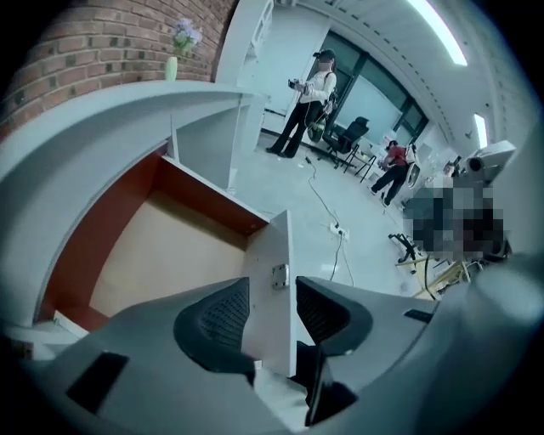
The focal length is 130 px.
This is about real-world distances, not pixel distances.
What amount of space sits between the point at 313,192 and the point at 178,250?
1542 mm

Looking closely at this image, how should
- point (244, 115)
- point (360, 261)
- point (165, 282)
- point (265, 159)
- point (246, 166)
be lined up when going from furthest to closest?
point (265, 159), point (246, 166), point (360, 261), point (244, 115), point (165, 282)

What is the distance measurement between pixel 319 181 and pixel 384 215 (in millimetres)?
1502

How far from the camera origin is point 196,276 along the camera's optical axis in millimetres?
250

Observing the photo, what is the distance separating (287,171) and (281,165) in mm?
147

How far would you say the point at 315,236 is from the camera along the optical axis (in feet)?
3.65

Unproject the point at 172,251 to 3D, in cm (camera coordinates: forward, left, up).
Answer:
(23.8, 22.4, -7.8)

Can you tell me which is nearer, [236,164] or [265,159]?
[236,164]

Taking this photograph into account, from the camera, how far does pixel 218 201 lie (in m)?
0.29

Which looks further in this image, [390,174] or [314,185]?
[390,174]

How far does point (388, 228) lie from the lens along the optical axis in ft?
5.63

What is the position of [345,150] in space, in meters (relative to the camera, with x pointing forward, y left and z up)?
(2.251, -1.468, 1.336)

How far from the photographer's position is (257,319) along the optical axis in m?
0.20

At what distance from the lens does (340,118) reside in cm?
247.9

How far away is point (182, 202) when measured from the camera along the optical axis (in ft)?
0.97

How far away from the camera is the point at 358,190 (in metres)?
2.14

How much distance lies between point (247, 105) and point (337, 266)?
1448 millimetres

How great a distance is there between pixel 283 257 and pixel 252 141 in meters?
1.71

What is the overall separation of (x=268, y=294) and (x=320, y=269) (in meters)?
0.84

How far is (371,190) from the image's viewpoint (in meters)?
2.45

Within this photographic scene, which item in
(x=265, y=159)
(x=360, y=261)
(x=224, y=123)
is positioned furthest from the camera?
(x=265, y=159)

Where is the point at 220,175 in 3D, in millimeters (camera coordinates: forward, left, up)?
(849, 375, 290)

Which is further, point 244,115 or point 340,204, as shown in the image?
point 340,204
